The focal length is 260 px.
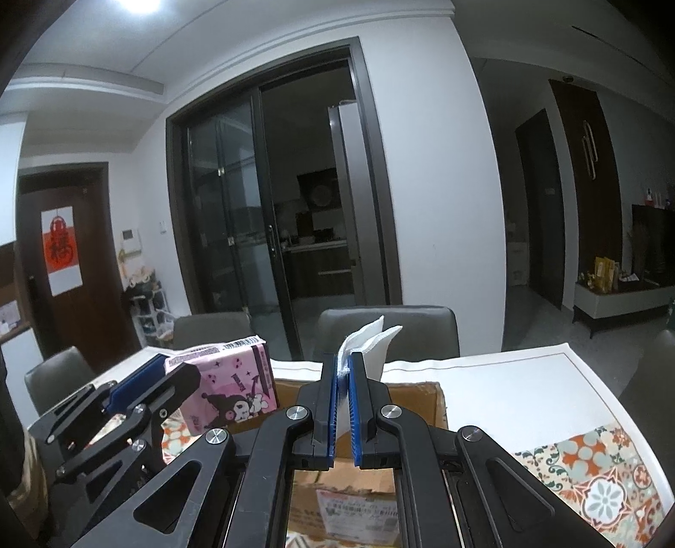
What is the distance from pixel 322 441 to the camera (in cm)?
6.7

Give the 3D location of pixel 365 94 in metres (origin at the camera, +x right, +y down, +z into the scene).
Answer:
(0.144, -0.978, 1.179)

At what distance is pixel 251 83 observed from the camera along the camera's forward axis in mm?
1351

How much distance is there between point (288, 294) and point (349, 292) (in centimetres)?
180.3

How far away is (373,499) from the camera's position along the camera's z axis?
13.7 centimetres

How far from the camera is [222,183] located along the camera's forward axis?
1631mm

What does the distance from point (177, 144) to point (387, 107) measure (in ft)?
5.107

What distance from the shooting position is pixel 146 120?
1.493 metres

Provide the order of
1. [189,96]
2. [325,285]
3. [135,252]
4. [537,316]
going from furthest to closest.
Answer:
[325,285] → [537,316] → [135,252] → [189,96]

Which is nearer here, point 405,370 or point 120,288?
point 405,370

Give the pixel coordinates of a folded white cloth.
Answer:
[372,343]

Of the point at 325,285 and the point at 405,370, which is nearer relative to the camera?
the point at 405,370

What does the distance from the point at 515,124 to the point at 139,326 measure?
4646 mm

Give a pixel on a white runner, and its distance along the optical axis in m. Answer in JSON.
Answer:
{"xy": [508, 390], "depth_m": 0.386}

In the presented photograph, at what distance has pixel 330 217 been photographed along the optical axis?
11.770 feet

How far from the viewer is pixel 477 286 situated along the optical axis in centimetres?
124.7

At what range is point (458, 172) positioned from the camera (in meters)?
1.149

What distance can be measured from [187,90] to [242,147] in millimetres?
778

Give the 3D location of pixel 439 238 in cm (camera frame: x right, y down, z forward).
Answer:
(51.5, -18.3, 125.3)
